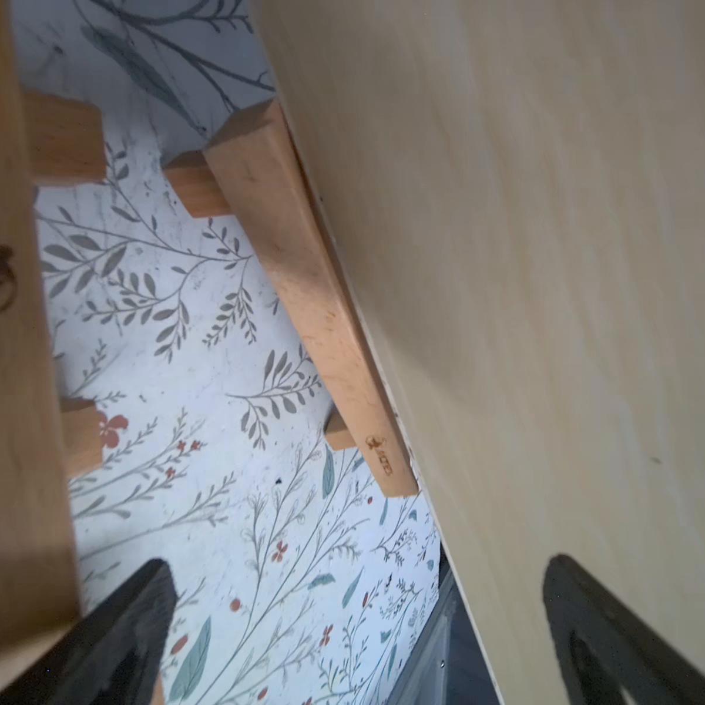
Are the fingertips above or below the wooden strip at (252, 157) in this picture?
The fingertips appear below the wooden strip at (252, 157) in the picture.
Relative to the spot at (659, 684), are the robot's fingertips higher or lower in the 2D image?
The robot's fingertips are higher in the 2D image.
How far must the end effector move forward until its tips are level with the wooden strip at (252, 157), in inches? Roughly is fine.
2 in along the approach axis.
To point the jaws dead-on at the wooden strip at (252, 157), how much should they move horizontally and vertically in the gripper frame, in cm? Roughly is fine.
To center the wooden strip at (252, 157) on the tool axis, the gripper moves 3 cm to the left and 8 cm up.
